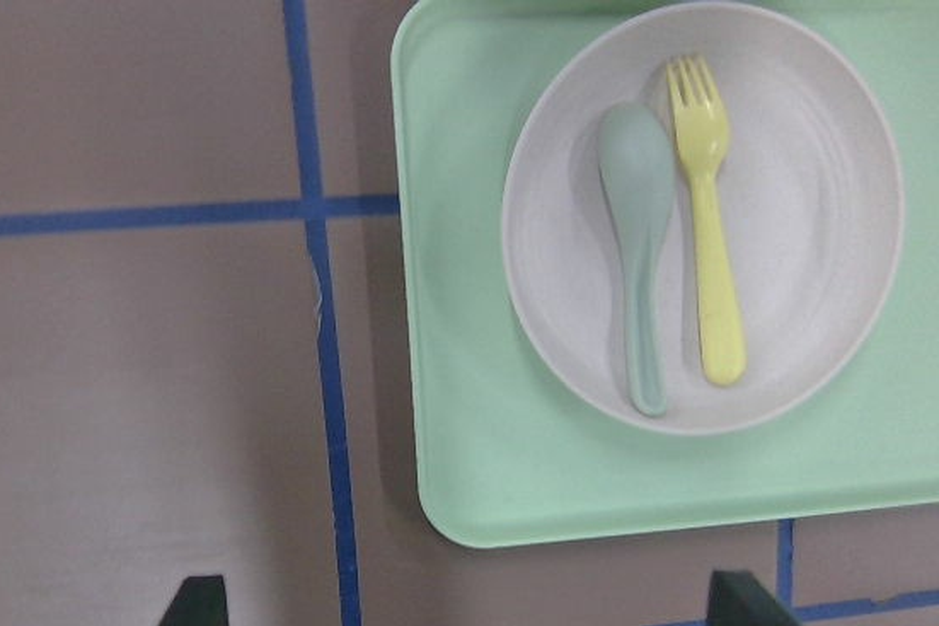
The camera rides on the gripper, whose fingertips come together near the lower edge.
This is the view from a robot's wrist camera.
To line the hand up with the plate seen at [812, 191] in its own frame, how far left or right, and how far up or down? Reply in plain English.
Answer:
It's 18.2 cm right and 9.4 cm up in the gripper's frame.
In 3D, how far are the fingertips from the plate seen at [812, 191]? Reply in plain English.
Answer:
Around 33.3 cm to the plate.
